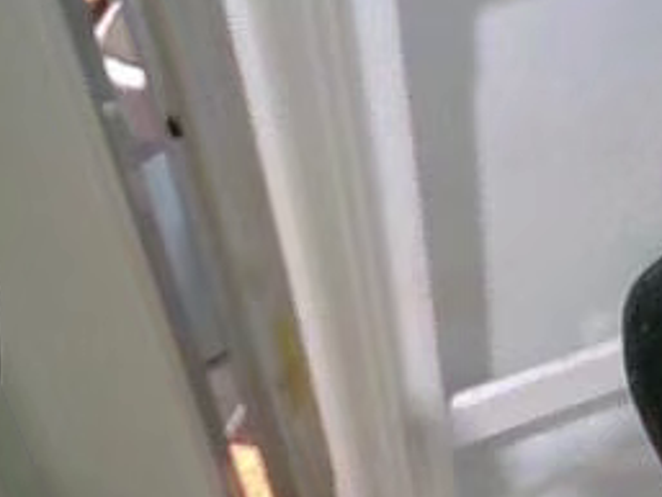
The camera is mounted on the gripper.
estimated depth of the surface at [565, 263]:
0.442 m
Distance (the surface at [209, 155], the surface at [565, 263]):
0.160 m
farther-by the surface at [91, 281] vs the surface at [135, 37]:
0.077 m
